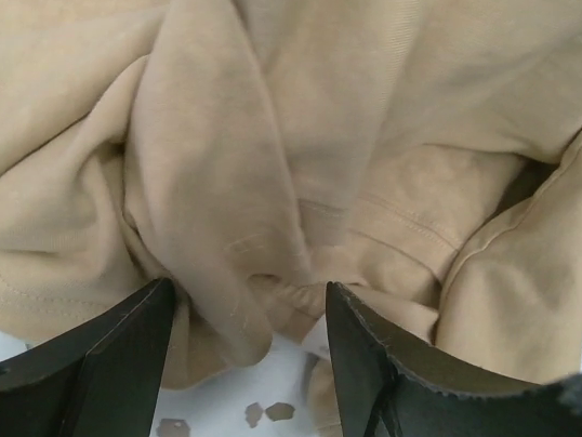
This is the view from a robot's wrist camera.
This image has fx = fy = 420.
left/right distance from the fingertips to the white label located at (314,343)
right 25 millimetres
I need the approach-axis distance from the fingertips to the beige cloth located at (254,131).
25 millimetres
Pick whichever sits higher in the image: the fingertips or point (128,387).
the fingertips
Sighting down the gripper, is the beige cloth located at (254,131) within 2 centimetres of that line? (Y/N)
N
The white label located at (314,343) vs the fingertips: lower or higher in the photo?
lower
